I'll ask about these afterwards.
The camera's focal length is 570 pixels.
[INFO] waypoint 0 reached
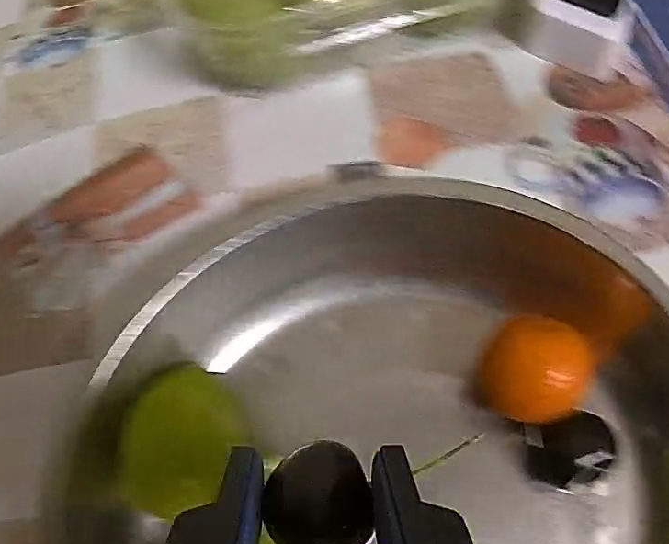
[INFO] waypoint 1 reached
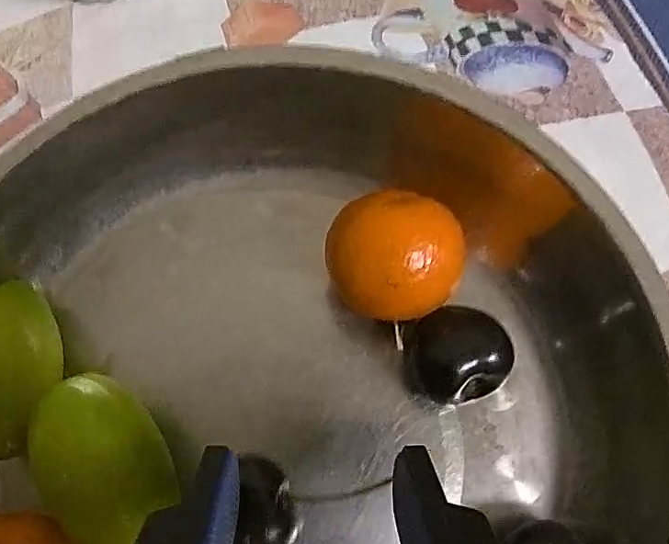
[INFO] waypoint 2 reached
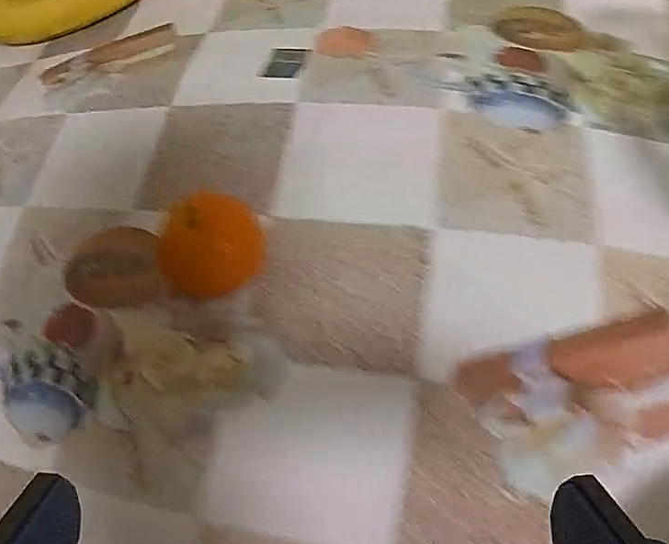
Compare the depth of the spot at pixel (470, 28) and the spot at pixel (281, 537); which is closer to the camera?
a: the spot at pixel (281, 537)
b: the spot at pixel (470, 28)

a: the spot at pixel (281, 537)

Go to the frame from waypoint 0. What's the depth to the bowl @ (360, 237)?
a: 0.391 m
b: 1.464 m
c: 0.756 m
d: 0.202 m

d: 0.202 m

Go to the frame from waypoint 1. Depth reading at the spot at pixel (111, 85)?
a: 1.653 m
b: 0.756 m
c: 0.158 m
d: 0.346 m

c: 0.158 m

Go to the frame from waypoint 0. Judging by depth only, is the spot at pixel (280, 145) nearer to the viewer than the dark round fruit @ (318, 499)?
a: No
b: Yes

a: No

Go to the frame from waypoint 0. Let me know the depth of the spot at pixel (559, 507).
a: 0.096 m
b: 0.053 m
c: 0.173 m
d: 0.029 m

c: 0.173 m

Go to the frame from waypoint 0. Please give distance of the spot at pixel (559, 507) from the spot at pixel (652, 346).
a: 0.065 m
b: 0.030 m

a: 0.065 m

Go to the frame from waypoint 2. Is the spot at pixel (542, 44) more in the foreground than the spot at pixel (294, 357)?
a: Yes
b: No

b: No

